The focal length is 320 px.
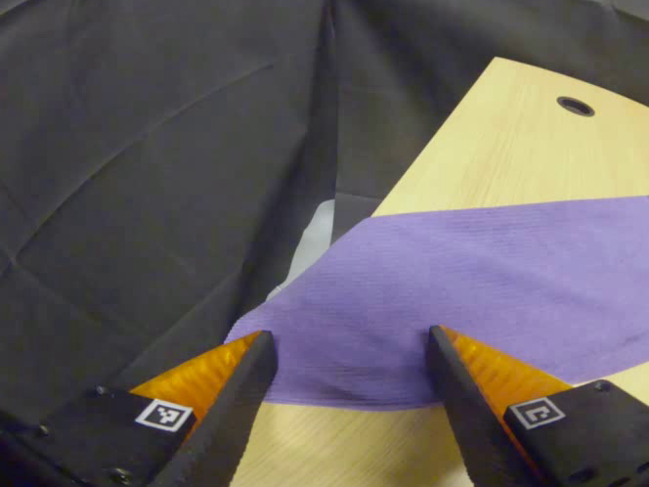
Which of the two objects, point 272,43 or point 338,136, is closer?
point 272,43

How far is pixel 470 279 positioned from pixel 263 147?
69.1 centimetres

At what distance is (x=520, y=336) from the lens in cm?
15.1

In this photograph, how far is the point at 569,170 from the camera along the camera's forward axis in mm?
244

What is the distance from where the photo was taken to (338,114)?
0.932 metres

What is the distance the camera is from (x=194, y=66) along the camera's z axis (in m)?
0.499

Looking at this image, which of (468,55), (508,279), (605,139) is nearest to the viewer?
(508,279)

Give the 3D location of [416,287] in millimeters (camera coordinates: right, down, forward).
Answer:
(55, 32, 182)

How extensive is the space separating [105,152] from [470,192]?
594mm

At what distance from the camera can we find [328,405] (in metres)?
0.147

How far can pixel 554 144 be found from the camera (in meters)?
0.273

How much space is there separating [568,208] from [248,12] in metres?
0.729

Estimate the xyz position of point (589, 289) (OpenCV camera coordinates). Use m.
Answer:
(0.180, 0.044, 0.156)

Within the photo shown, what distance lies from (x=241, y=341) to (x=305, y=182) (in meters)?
0.872

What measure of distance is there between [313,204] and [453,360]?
978 millimetres

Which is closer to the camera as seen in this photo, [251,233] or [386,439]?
[386,439]

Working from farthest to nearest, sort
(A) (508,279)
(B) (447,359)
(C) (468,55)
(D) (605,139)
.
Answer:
(C) (468,55) → (D) (605,139) → (A) (508,279) → (B) (447,359)

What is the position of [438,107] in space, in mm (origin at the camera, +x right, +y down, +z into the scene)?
(311, -422, 740)

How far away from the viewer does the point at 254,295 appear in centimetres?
96.4

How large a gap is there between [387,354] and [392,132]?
892mm

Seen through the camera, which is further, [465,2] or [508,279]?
[465,2]

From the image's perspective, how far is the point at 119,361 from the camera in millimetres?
619

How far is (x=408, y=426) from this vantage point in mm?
134
